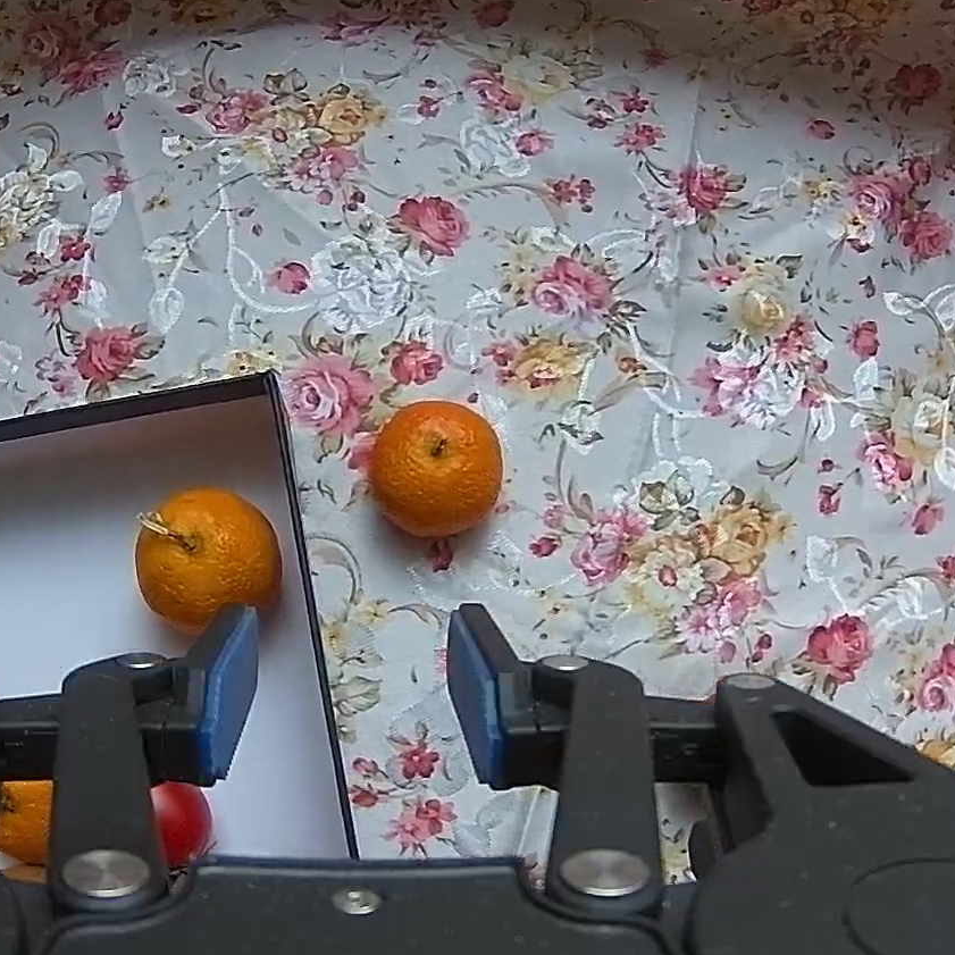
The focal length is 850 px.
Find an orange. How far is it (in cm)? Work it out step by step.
Pixel: (436, 457)
Opposite edges: (435, 400), (435, 537)
Size in pixels = 537 − 400 = 137 px
Actual size ≈ 4.1 cm
Distance = focal length × actual size / size in pixels = 850 × 4.1 / 137 = 25.4 cm
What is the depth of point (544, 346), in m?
0.287
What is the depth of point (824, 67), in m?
0.316
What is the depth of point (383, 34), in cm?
34.2
